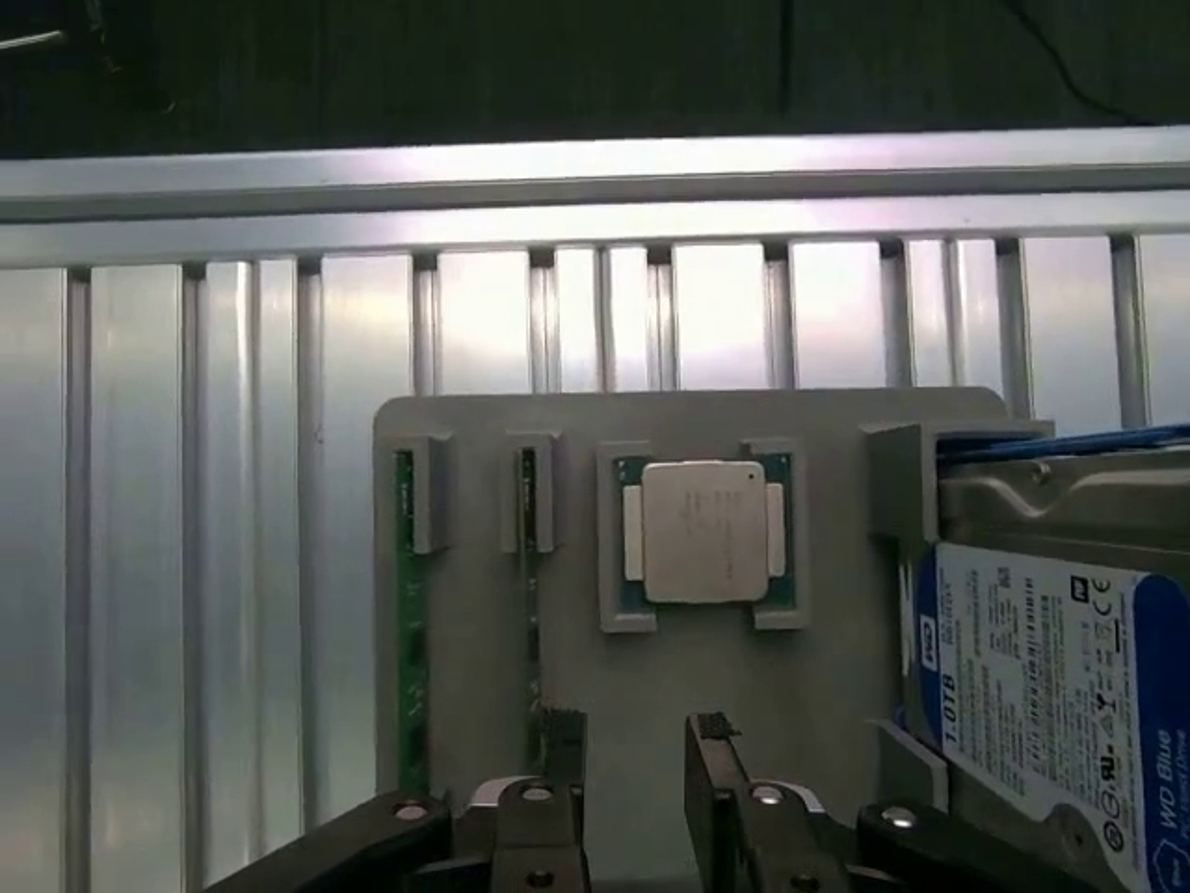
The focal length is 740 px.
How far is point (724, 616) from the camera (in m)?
0.23
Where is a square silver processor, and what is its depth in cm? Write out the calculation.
Location: (703, 512)
Opposite edges: (704, 462), (704, 601)
Apparent size = 601 - 462 = 139 px
Actual size ≈ 4.2 cm
Depth = focal length · actual size / apparent size = 740 · 4.2 / 139 = 22.4 cm
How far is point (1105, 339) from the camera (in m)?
0.25
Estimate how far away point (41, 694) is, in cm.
24.2
